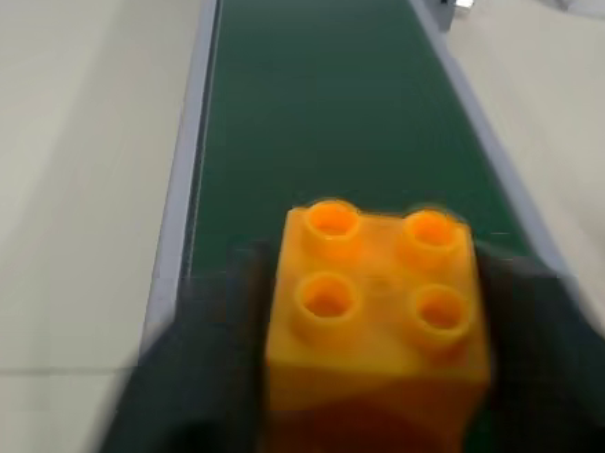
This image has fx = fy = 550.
- Which has the larger distance to the camera, the spot at pixel <455, 26> or the block located at <378, 310>?
- Between the block located at <378, 310> and the spot at pixel <455, 26>, the one that lies farther from the camera is the spot at pixel <455, 26>.
- Does the camera see the spot at pixel <88, 94> from a shorter distance than the spot at pixel <36, 266>? Return a boolean.
- False
- Between the spot at pixel <219, 291> and the spot at pixel <88, 94>, how far is it (centimetres)? A rough figure will do.
- Measured in 3D, the distance from the spot at pixel <88, 94> to the spot at pixel <219, 291> is 25 centimeters.
- Of the two, the spot at pixel <363, 94> and the spot at pixel <50, 130>, which is closest to the camera?
- Of the spot at pixel <50, 130> and the spot at pixel <363, 94>, the one nearer the lens is the spot at pixel <363, 94>.
